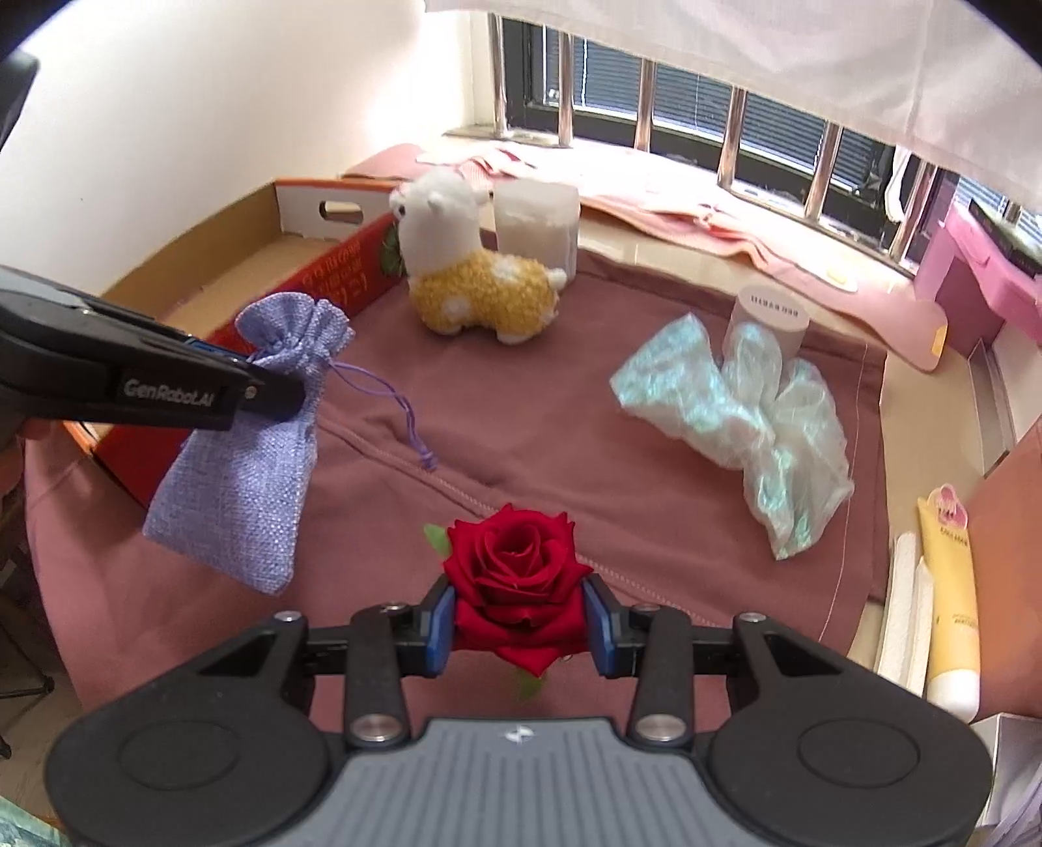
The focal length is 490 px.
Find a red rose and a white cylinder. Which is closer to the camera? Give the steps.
Red rose: pixel (515, 573), depth: about 13.4 cm
White cylinder: pixel (537, 215), depth: about 32.7 cm
Depths: 13.4 < 32.7
Answer: red rose
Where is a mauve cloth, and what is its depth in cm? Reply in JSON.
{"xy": [521, 423], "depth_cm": 28.6}
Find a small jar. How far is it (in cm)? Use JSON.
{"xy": [768, 318], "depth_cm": 28.2}
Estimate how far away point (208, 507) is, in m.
0.16
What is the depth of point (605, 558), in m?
0.23
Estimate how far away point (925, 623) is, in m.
0.18
